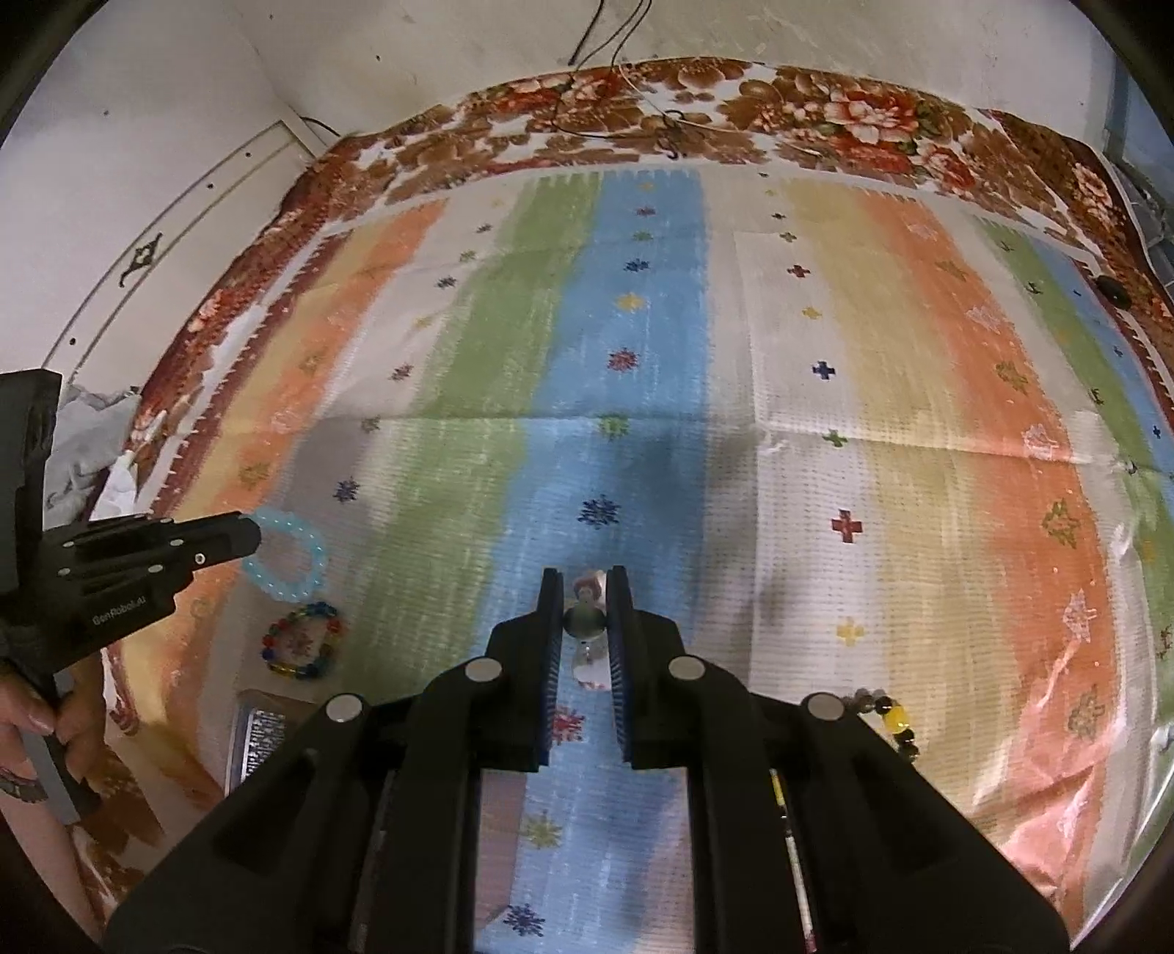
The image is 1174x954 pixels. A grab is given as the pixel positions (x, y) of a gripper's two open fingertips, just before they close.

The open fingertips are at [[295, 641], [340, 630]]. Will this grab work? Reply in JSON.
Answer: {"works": false, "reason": "misses"}

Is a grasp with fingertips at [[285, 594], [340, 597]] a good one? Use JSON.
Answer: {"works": true}

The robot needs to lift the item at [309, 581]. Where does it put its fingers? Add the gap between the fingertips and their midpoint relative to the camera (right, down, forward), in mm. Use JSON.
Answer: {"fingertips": [[291, 588], [334, 591]], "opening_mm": 46, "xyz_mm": [-191, 79, 264]}

